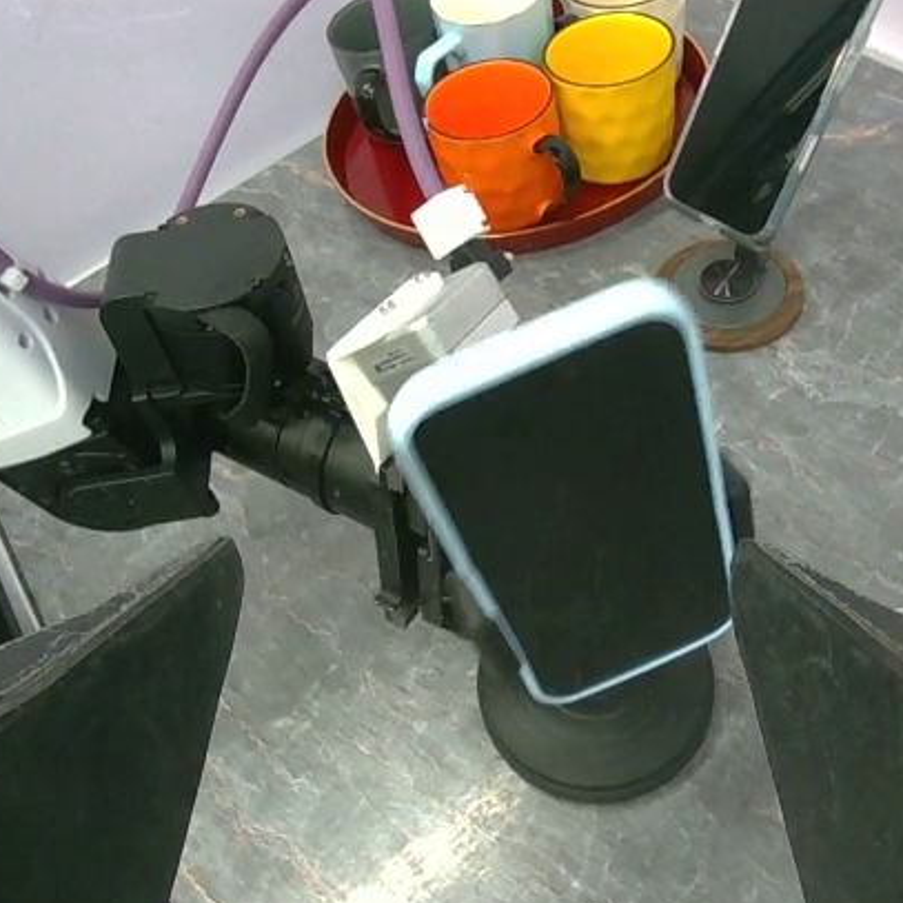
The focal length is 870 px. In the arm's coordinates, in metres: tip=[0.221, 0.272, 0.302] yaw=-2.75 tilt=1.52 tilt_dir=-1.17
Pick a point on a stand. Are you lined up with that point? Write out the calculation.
Stand: pixel (744, 291)
Spot straight below the gripper: (606, 881)
Error right in the image ≈ 0.115 m
Error up in the image ≈ 0.320 m
Image right, in the arm's axes = (cos(yaw), sin(yaw)) = (cos(-2.75), sin(-2.75)) = (-0.924, -0.382)
Image up, in the arm's axes = (-sin(yaw), cos(yaw)) = (0.382, -0.924)
Move = error right × image right + error up × image up = 0.115 × (-0.924, -0.382) + 0.320 × (0.382, -0.924) = (0.016, -0.340) m
Target = tip + move = (0.221, 0.272) + (0.016, -0.340) = (0.237, -0.068) m
Distance to move = √(0.016² + (-0.340)²) = 0.340 m
Lined up (within 0.02 m)? 0.340 ≥ 0.02, so no
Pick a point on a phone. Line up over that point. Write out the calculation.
Phone: pixel (555, 447)
Spot straight below the gripper: (606, 881)
Error right in the image ≈ 0.011 m, ignoring height (the point only appears left of the landing spot because of the viewpoint)
Error up in the image ≈ 0.052 m
Image right, in the arm's axes = (cos(yaw), sin(yaw)) = (cos(-2.75), sin(-2.75)) = (-0.924, -0.382)
Image up, in the arm's axes = (-sin(yaw), cos(yaw)) = (0.382, -0.924)
Move = error right × image right + error up × image up = 0.011 × (-0.924, -0.382) + 0.052 × (0.382, -0.924) = (0.010, -0.052) m
Target = tip + move = (0.221, 0.272) + (0.010, -0.052) = (0.231, 0.220) m
Distance to move = √(0.010² + (-0.052)²) = 0.053 m
Lined up before moving (within 0.02 m)? 0.053 ≥ 0.02, so no
